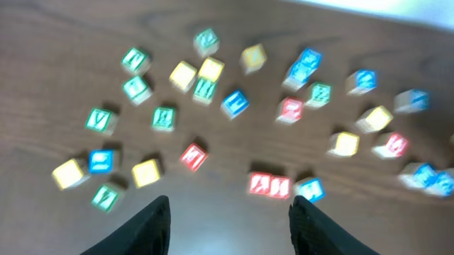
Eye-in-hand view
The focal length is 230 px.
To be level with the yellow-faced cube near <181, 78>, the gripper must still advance 28.7 centimeters.
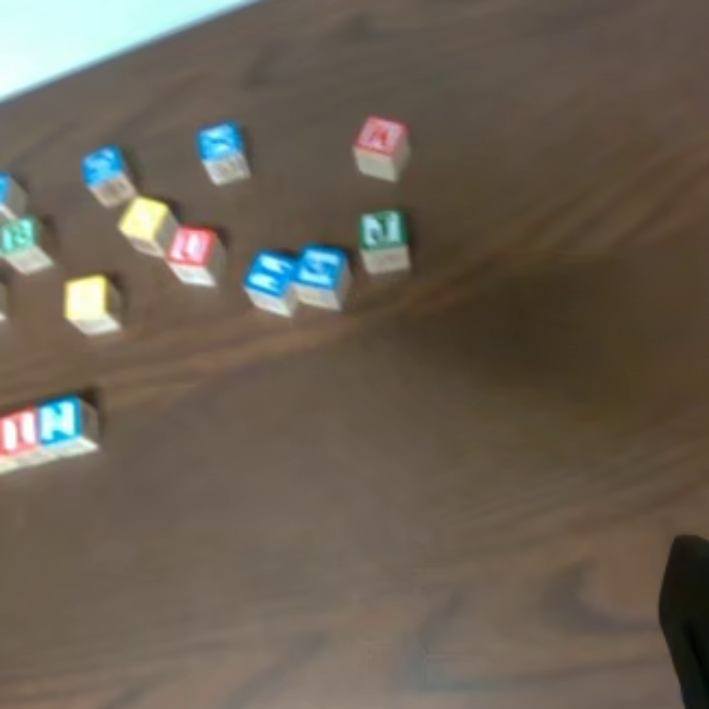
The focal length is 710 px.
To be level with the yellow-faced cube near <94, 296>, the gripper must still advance 41.0 centimeters.
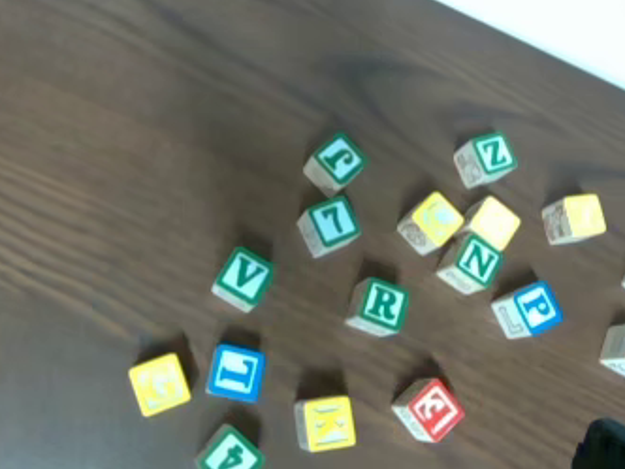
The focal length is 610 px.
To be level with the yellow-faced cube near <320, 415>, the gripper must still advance 22.4 centimeters.
